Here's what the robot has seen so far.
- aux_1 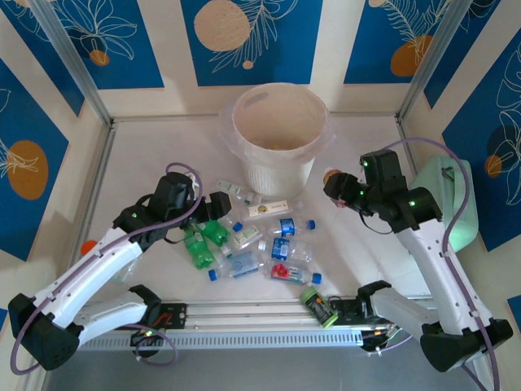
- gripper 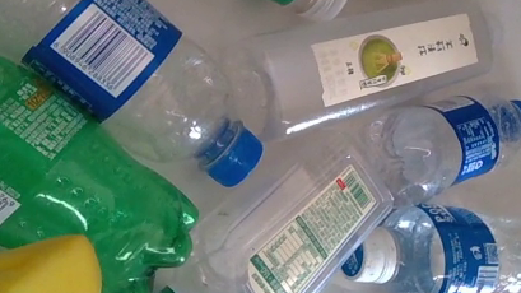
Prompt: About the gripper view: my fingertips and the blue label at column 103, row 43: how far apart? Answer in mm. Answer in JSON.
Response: {"result_mm": 152}

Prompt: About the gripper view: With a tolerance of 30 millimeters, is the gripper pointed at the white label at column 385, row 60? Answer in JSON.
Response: {"result": false}

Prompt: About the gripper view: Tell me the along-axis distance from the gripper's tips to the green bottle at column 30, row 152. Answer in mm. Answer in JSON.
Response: {"result_mm": 83}

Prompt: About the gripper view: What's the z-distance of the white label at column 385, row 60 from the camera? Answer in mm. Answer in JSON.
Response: {"result_mm": 281}

